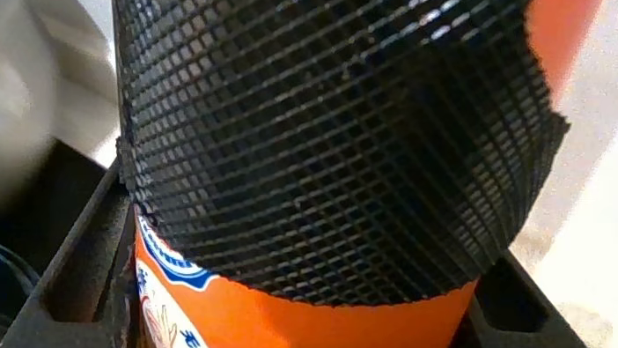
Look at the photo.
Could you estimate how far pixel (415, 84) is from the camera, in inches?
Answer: roughly 2.7 in
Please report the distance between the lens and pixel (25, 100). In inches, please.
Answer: roughly 14.2 in
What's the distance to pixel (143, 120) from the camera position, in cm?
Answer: roughly 8.0 cm
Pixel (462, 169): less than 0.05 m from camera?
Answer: no
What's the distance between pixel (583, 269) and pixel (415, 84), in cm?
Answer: roughly 28.2 cm
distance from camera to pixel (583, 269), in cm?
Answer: roughly 31.4 cm
